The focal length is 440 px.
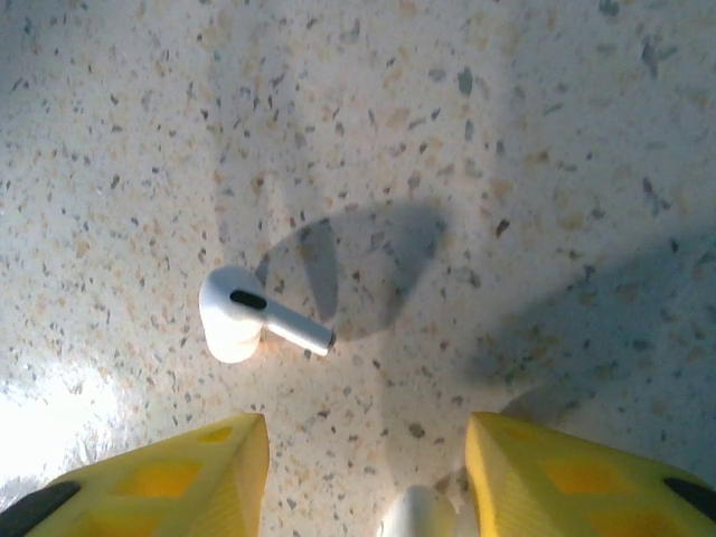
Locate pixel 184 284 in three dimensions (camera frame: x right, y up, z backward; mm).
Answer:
(-47, -3, -117)

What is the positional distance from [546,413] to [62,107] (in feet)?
0.49

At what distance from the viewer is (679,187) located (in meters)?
0.07

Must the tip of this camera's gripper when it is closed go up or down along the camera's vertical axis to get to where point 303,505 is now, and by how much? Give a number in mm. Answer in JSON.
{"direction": "down", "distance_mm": 25}

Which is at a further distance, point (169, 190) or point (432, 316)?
point (169, 190)

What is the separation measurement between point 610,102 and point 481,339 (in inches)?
1.97

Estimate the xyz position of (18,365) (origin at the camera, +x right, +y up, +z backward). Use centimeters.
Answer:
(-11.6, -3.1, -14.7)

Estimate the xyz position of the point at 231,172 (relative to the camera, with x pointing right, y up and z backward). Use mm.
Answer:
(-32, 25, -108)

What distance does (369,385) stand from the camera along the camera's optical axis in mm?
101

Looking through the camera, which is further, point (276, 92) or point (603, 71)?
point (276, 92)

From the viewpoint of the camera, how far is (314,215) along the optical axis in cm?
10.1

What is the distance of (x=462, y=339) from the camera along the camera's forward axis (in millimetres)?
92

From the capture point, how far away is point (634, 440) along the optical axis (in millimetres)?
82

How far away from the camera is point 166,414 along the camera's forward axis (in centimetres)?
12.5

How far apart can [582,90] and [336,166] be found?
50 mm

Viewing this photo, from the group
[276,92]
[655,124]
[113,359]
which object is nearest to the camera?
[655,124]

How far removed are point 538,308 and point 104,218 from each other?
11.8cm

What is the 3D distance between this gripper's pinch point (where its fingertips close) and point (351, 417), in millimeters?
11

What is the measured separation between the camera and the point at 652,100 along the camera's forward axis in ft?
0.25

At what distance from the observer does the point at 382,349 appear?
0.324ft

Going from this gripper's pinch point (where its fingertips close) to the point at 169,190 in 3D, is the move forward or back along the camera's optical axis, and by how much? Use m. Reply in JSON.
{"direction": "forward", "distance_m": 0.022}

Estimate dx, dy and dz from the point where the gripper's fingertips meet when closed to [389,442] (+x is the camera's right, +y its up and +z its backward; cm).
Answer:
(0.6, -0.5, -0.8)

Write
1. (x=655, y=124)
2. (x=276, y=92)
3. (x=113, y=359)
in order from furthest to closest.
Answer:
1. (x=113, y=359)
2. (x=276, y=92)
3. (x=655, y=124)

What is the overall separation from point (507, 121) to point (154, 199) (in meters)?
0.09

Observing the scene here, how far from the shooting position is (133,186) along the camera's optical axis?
120 millimetres

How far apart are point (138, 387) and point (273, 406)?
0.152 feet

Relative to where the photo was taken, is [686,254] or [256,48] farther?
[256,48]
